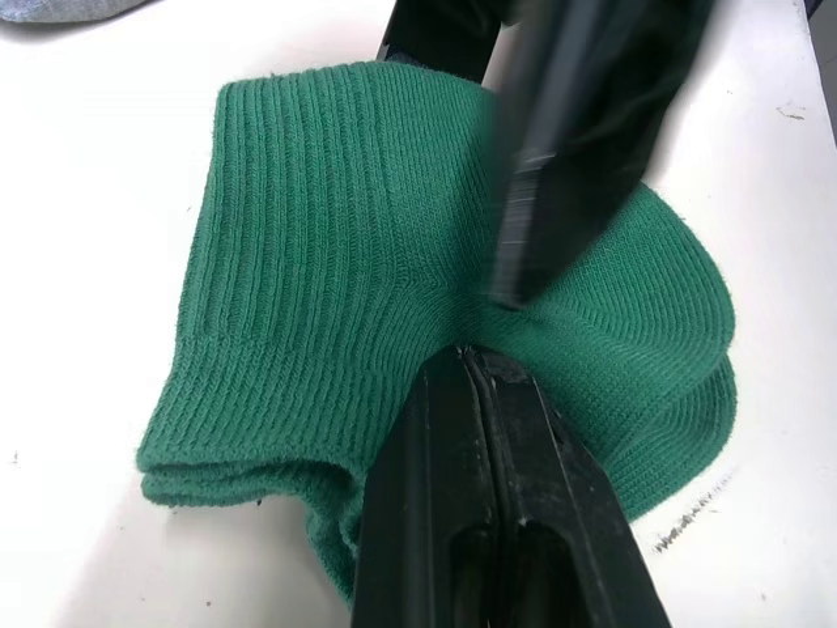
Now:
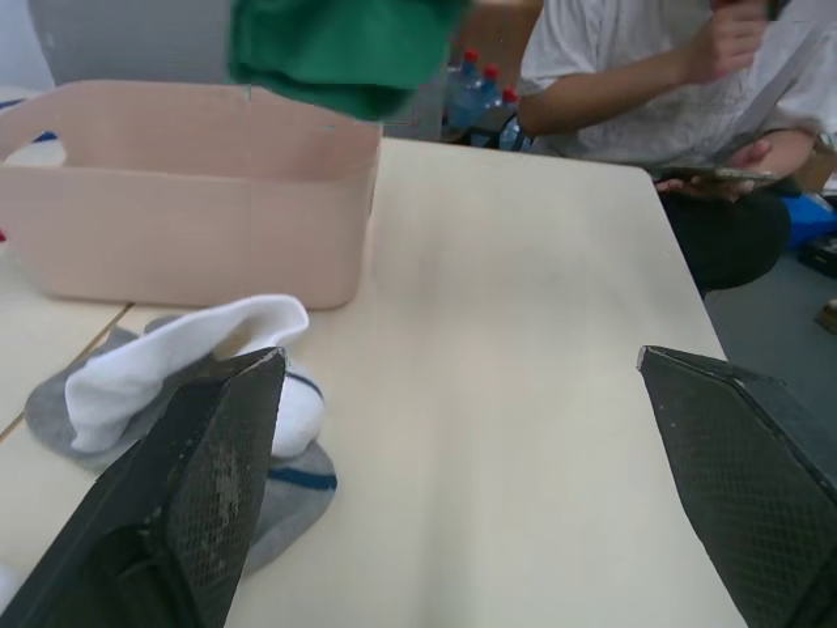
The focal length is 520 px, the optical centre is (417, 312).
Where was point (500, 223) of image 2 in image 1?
out of view
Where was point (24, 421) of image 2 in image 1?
out of view
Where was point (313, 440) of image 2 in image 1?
out of view
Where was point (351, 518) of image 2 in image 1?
out of view
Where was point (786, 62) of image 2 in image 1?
out of view
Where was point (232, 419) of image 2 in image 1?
on the gripper
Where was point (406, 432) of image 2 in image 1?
out of view
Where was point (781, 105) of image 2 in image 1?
out of view
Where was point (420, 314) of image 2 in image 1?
out of view
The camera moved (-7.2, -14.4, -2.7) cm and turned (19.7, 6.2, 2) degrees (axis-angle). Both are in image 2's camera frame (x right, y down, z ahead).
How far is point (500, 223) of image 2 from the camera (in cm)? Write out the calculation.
In image 1: out of view, so can't triangulate
Estimated depth ≈ 44.7 cm
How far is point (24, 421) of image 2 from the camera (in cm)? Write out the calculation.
In image 1: out of view, so can't triangulate
Estimated depth ≈ 26.0 cm
